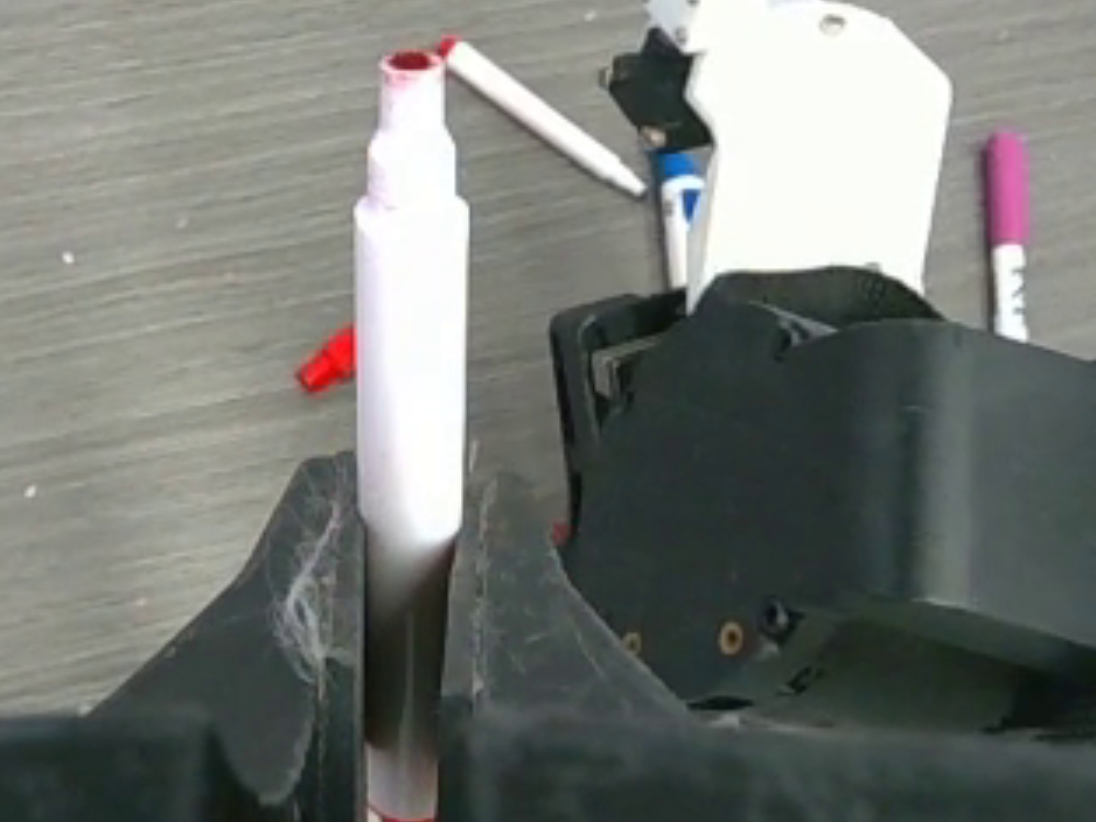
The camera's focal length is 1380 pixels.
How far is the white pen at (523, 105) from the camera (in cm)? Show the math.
Real span ~ 8.3 cm
Endpoints: (439, 43), (641, 194)
Span in pixels = sqrt((641 - 439)**2 + (194 - 43)**2) = 252 px
Distance from the camera = focal length * real span / span in pixels = 1380 * 8.3 / 252 = 45.5 cm
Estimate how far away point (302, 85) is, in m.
0.450
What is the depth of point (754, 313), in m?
0.185
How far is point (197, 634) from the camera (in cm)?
9.6
